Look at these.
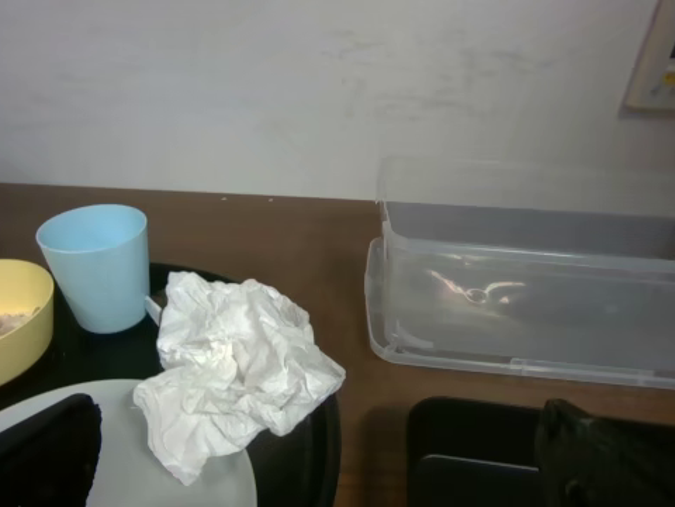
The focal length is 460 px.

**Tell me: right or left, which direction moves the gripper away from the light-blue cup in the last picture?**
right

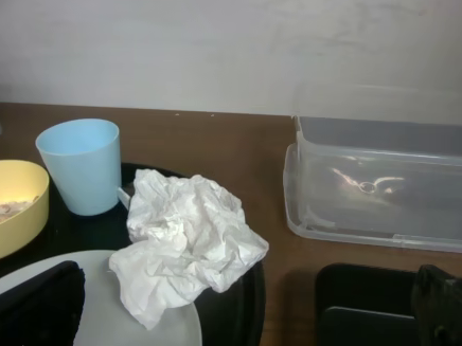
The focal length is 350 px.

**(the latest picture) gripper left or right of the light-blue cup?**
right

